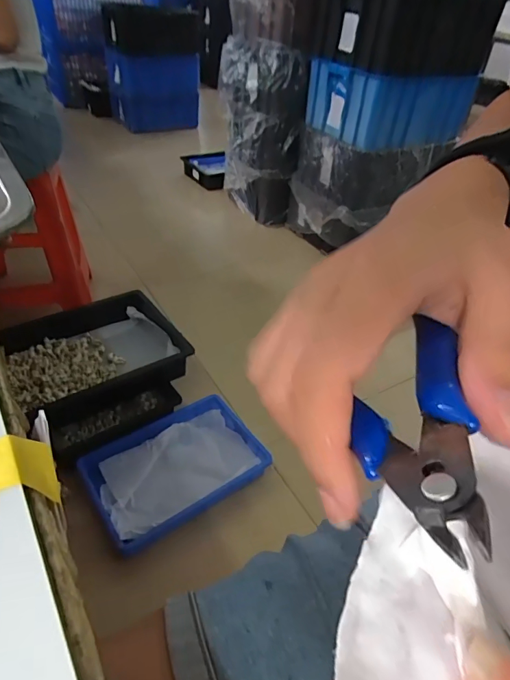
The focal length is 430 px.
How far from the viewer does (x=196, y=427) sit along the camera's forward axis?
1030 mm

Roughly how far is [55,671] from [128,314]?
1146mm

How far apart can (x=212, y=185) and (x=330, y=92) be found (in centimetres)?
79.1

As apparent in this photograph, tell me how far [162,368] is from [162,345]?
0.588 feet

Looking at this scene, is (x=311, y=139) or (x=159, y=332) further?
(x=311, y=139)

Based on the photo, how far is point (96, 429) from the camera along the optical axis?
1007 mm

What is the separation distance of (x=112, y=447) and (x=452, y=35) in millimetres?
1562

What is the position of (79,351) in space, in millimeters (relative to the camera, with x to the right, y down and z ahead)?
(-440, 28, 1087)

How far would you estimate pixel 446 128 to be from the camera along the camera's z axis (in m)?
1.59

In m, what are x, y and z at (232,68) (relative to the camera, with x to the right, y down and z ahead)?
(-0.086, -1.052, 1.679)

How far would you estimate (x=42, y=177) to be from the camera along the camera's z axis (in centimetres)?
110.4

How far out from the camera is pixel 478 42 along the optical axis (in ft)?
4.63

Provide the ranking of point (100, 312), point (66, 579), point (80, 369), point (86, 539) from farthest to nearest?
point (100, 312) > point (80, 369) > point (86, 539) > point (66, 579)

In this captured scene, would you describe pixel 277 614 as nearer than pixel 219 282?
Yes

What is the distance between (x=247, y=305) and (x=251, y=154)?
62.3cm

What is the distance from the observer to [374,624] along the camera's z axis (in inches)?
3.79

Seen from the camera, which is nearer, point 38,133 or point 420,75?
point 38,133

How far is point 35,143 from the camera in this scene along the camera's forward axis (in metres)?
1.13

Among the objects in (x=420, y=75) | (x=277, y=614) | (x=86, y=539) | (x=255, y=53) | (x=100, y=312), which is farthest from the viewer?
(x=255, y=53)

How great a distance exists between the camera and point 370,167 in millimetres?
1530

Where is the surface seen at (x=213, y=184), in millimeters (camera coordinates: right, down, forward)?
(-204, -765, 2137)

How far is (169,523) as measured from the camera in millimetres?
845

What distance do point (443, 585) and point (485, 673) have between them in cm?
2.3
